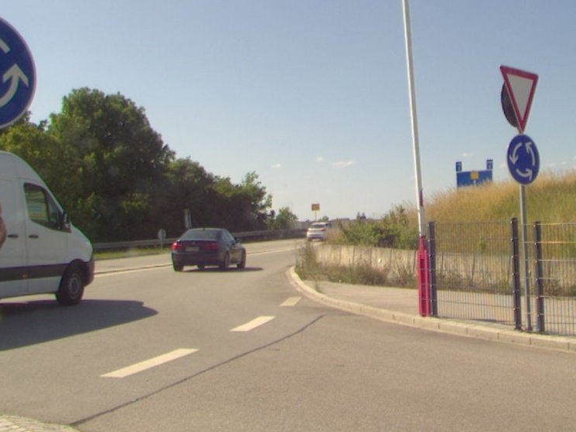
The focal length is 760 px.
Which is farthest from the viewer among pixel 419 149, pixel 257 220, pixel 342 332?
pixel 257 220

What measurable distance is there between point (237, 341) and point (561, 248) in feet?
27.6

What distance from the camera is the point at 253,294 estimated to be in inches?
601

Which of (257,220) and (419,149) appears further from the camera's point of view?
(257,220)

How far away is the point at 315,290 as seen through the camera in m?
15.8

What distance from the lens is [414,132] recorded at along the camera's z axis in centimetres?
1071

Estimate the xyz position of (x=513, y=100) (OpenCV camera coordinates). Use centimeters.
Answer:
(267, -131, 869)

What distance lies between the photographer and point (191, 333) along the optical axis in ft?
32.7

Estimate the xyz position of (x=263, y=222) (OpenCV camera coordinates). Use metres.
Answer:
(-2.23, 0.63, 73.03)

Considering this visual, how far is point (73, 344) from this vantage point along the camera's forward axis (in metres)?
9.31

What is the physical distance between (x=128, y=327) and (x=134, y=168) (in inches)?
2292

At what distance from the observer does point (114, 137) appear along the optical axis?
67.3m

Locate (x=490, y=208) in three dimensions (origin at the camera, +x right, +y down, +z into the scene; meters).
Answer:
(6.70, -0.24, 24.46)

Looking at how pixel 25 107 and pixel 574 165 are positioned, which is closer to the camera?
pixel 25 107

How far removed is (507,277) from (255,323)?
6.50m

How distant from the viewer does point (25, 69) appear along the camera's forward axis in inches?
166

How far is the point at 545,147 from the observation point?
29.0ft

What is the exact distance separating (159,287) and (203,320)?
7.05 meters

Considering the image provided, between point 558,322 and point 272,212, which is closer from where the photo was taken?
point 558,322

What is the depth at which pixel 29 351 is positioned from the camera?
885 centimetres

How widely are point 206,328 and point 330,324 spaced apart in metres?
1.68

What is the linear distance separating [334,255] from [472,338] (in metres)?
13.2

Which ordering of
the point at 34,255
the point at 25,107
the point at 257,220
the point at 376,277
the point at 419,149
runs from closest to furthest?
the point at 25,107, the point at 419,149, the point at 34,255, the point at 376,277, the point at 257,220
